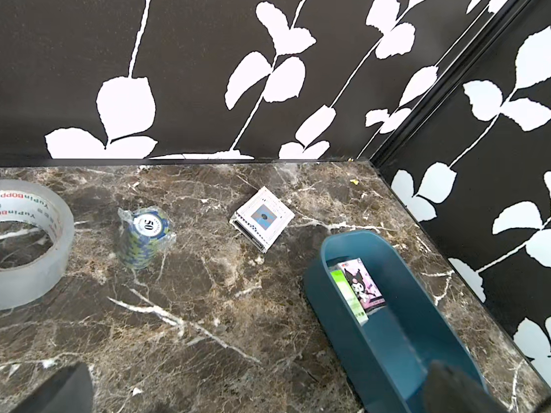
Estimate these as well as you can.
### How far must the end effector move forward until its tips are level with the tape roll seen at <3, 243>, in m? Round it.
0.20 metres.

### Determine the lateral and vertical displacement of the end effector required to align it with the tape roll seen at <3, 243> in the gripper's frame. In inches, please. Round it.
It's 10 inches to the left and 4 inches down.

